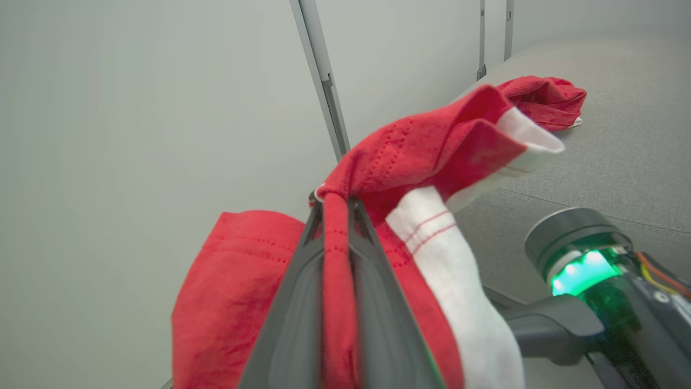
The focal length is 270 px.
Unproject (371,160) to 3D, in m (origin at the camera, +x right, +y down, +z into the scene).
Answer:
(0.010, -0.009, 0.092)

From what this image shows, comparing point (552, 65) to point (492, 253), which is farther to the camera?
point (552, 65)

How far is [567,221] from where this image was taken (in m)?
0.12

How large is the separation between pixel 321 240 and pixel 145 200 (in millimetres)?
529

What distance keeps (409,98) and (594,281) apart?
39.85 inches

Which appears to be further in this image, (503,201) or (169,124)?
(169,124)

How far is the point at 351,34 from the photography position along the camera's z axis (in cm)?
74.5

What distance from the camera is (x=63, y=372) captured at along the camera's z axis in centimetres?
42.6

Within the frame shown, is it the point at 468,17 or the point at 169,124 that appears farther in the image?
the point at 468,17

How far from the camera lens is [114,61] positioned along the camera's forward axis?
402mm

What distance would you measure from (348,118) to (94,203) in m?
0.62

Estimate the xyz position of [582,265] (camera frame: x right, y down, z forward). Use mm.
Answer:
(101, 33, 108)

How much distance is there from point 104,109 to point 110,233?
0.21 m

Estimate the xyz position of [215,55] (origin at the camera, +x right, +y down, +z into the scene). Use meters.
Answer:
(-0.248, -0.252, 0.505)

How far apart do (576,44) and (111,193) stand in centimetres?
130.7

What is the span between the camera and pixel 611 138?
1.313ft

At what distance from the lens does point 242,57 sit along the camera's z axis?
54.4 cm

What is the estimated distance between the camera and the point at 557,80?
45.5cm

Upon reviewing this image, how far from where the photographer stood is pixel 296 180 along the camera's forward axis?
71.2 cm

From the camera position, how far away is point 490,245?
45.2 cm

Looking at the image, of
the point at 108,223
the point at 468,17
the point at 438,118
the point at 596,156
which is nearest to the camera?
the point at 438,118

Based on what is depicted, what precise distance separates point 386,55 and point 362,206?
0.91 meters

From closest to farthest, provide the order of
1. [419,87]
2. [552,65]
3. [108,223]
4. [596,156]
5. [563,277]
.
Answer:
[563,277]
[596,156]
[108,223]
[552,65]
[419,87]
